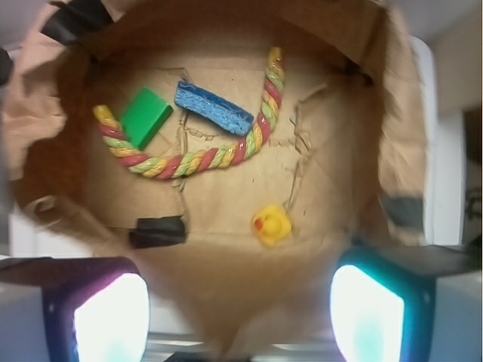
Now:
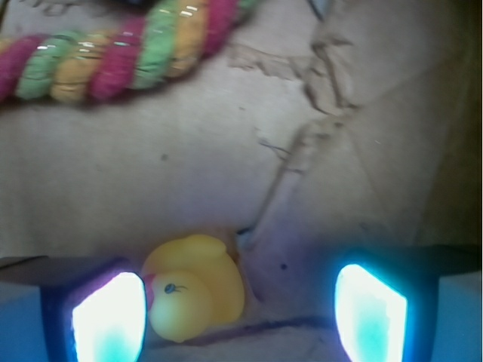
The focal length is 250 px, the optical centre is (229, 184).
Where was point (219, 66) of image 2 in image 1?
[266, 147]
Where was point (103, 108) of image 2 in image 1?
[230, 168]
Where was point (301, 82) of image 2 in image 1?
[294, 146]
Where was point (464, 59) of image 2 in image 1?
[352, 122]
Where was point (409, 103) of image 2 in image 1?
[333, 144]
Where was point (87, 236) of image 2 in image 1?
[229, 214]
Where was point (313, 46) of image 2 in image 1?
[295, 134]
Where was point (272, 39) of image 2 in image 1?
[281, 135]
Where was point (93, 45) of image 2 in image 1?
[232, 150]
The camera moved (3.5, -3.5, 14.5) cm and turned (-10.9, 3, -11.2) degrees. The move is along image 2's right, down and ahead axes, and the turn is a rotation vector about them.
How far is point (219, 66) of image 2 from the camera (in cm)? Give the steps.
Same point in image 1: (266, 147)
Lens distortion: small
Corrected for the turn = (266, 147) rotated by (10.9, -3, 11.2) degrees = (266, 104)
Parallax in x = 266 - 219 = 47 px
Pixels from centre = 266 - 229 = 37 px
Depth = (focal length · move right - pixels from centre · move ahead) / parallax = (250 · 3.5 - 37 · 14.5) / 47 = (875 - 536.5) / 47 = 338.5 / 47 = 7.2 cm
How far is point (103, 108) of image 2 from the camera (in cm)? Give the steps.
Same point in image 1: (230, 168)
Lens distortion: small
Corrected for the turn = (230, 168) rotated by (10.9, -3, 11.2) degrees = (225, 119)
Parallax in x = 225 - 103 = 122 px
Pixels from centre = 225 - 229 = -4 px
Depth = (focal length · move right - pixels from centre · move ahead) / parallax = (250 · 3.5 - (-4) · 14.5) / 122 = (875 - (-58)) / 122 = 933 / 122 = 7.6 cm
